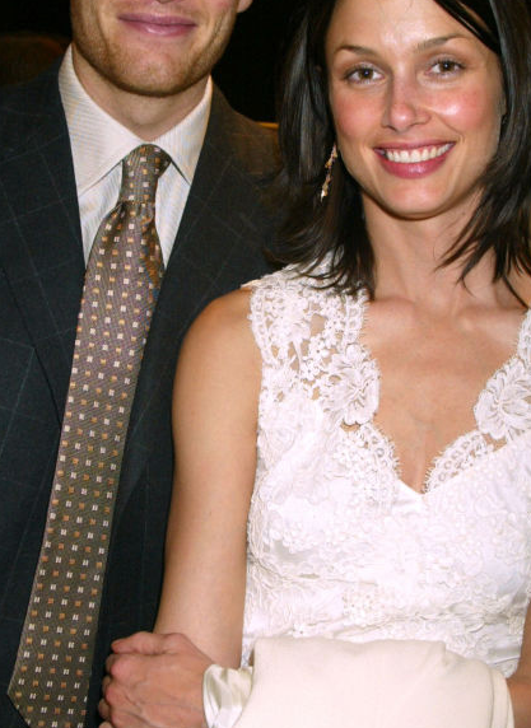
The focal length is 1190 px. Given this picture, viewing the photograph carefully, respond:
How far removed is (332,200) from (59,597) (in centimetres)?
68

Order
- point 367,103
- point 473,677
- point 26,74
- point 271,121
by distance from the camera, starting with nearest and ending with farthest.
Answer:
1. point 473,677
2. point 367,103
3. point 26,74
4. point 271,121

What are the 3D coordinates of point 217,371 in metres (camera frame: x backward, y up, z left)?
(-1.55, -0.01, 0.06)

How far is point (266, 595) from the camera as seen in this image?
1.56 metres

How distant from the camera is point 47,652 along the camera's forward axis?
1.56 metres

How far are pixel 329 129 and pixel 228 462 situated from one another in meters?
0.56

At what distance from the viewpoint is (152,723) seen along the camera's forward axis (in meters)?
1.41

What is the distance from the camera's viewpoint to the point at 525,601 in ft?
5.10

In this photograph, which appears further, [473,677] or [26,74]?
[26,74]

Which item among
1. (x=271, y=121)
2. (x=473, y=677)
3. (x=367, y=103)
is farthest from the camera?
(x=271, y=121)

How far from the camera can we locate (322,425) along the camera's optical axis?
1557 millimetres

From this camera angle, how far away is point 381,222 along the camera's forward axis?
1.68 m

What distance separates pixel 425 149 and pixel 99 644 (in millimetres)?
786

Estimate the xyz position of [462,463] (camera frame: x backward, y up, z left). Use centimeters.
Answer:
(-153, -13, -25)

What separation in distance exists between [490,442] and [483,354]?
13 centimetres

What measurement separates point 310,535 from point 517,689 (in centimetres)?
31

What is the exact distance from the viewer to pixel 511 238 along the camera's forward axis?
1.66m

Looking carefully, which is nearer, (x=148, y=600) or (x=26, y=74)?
(x=148, y=600)

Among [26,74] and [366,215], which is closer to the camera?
[366,215]

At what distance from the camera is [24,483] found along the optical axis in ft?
5.10

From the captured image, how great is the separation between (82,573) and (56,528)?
7 centimetres

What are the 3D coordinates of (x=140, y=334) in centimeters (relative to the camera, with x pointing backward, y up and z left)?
(-160, 4, 17)

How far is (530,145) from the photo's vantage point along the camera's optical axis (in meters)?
1.61
